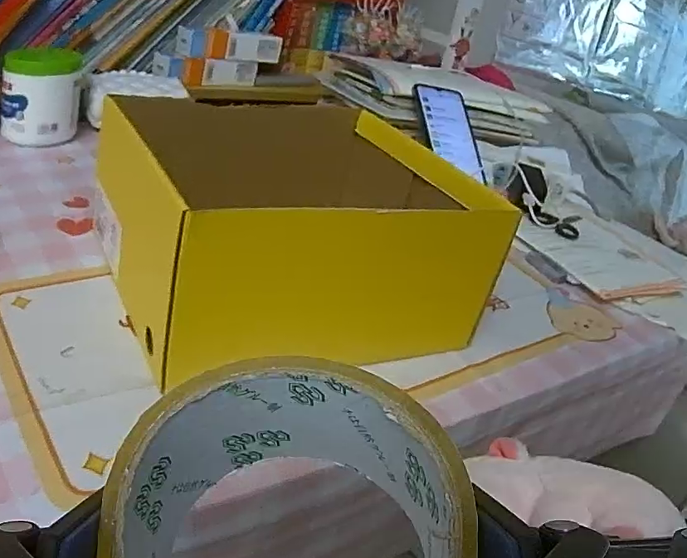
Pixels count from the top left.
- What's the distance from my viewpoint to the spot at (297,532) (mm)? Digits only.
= 341
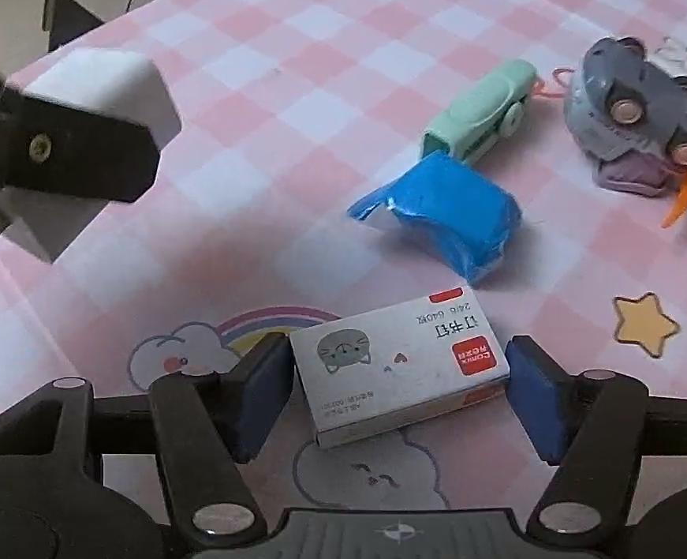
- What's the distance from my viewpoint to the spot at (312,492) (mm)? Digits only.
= 158
